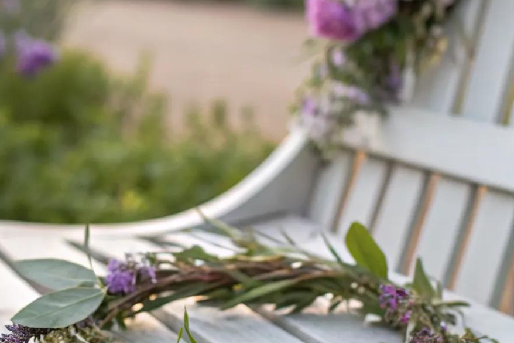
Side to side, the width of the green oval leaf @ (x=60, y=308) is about 2.3 cm.
